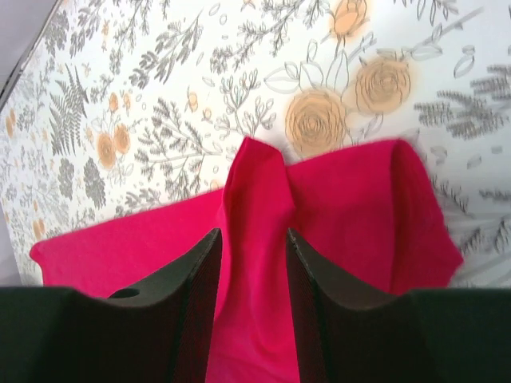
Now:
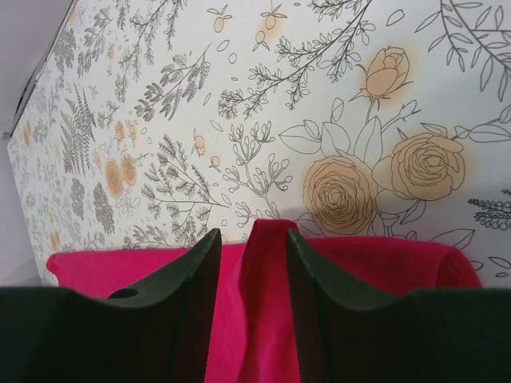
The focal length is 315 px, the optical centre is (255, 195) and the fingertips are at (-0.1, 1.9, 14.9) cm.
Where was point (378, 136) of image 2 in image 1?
[345, 67]
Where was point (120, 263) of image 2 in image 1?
[111, 235]
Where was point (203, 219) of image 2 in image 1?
[195, 171]
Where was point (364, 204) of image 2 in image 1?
[335, 126]
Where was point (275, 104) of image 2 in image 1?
[261, 54]
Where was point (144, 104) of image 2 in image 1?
[138, 73]
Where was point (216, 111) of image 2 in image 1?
[208, 68]
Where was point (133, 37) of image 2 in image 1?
[129, 11]
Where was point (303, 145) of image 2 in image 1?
[284, 85]
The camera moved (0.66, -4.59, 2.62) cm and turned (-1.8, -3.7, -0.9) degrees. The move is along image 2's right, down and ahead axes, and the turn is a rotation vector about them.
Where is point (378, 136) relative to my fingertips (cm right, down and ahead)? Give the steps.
Match in image 1: (345, 67)
Lens distortion: small
Without the rotation = (345, 67) rotated by (1.8, 3.7, 0.9) degrees = (371, 54)
Disparity in y = 54 - 136 = -82 px
Pixels from centre = 54 - 195 = -141 px
Depth = (focal length * move down - pixels from centre * move ahead) / disparity = (315 * (-4.59) - (-141) * 2.62) / (-82) = (-1445.85 - (-369.42)) / (-82) = -1076.43 / (-82) = 13.1 cm
Right of the camera = (x - centre x) * depth / focal length = (378 - 255) * 13.1 / 315 = 5.1 cm
Down from the camera = (y - centre y) * depth / focal length = (136 - 195) * 13.1 / 315 = -2.5 cm
From the fingertips = (right, down, depth) - fingertips = (5.1, -2.5, 13.1) - (-0.1, 1.9, 14.9) = (5.2, -4.4, -1.8) cm
Would closing now pinch that exact spot? no
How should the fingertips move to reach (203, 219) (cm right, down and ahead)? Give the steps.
Match in image 1: (195, 171)
Lens distortion: small
Without the rotation = (195, 171) rotated by (1.8, 3.7, 0.9) degrees = (216, 161)
Disparity in y = 161 - 219 = -58 px
Pixels from centre = 161 - 195 = -34 px
Depth = (focal length * move down - pixels from centre * move ahead) / disparity = (315 * (-4.59) - (-34) * 2.62) / (-58) = (-1445.85 - (-89.08)) / (-58) = -1356.77 / (-58) = 23.4 cm
Right of the camera = (x - centre x) * depth / focal length = (203 - 255) * 23.4 / 315 = -3.9 cm
Down from the camera = (y - centre y) * depth / focal length = (219 - 195) * 23.4 / 315 = 1.8 cm
From the fingertips = (right, down, depth) - fingertips = (-3.9, 1.8, 23.4) - (-0.1, 1.9, 14.9) = (-3.8, -0.1, 8.5) cm
Would closing now pinch that exact spot? no
